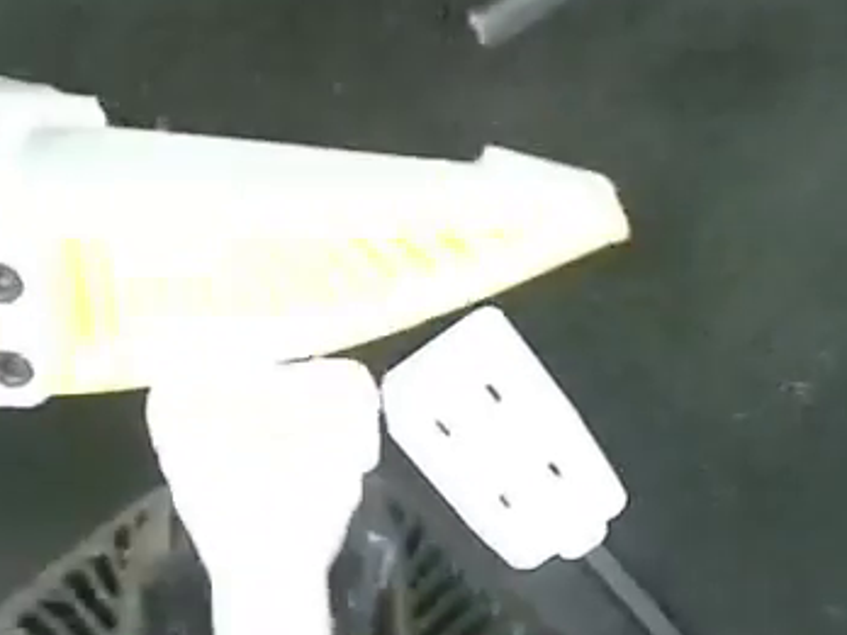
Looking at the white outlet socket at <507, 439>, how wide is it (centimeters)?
3.1

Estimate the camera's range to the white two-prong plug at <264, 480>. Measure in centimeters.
11.5

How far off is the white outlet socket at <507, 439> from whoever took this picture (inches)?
8.6

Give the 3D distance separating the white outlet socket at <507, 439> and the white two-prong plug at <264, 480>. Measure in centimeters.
11.0

